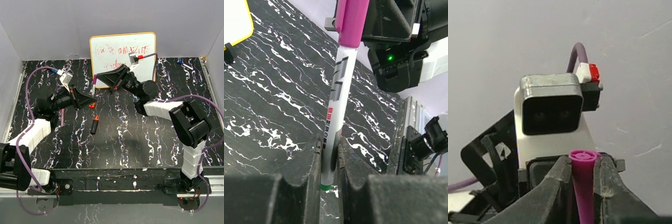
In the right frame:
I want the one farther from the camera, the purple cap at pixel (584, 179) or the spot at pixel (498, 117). The spot at pixel (498, 117).
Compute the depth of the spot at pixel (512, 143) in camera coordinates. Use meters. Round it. 0.32 meters.
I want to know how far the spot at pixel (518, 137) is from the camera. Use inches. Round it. 11 inches.
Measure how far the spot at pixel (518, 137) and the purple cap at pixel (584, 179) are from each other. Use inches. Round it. 6 inches.
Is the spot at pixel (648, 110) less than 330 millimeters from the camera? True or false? False.
